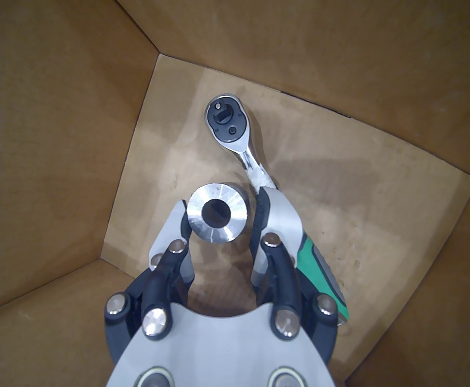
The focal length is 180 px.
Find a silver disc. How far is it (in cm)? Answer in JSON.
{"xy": [217, 207], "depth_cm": 11.1}
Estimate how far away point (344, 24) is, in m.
0.07
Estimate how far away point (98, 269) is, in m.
0.18
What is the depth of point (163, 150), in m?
0.16
